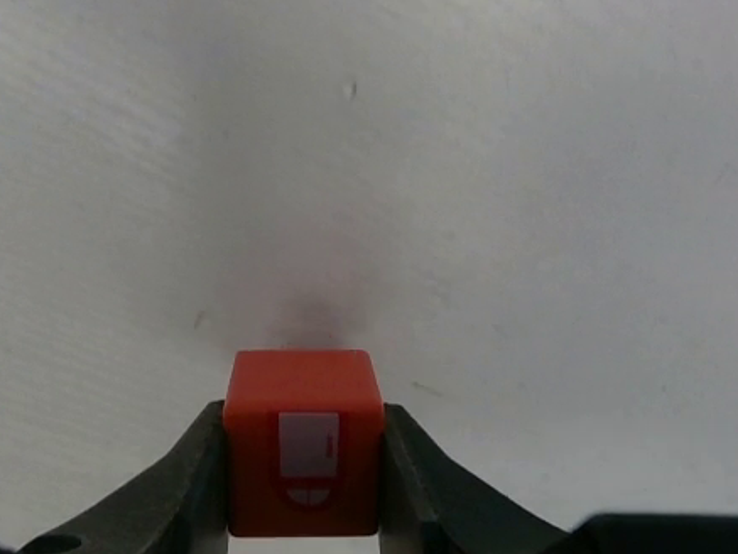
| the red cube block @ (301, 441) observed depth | 0.119 m. |
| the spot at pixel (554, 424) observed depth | 0.186 m. |
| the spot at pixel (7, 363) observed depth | 0.159 m. |
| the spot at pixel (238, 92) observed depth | 0.136 m. |
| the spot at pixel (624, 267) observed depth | 0.164 m. |
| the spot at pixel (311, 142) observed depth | 0.142 m. |
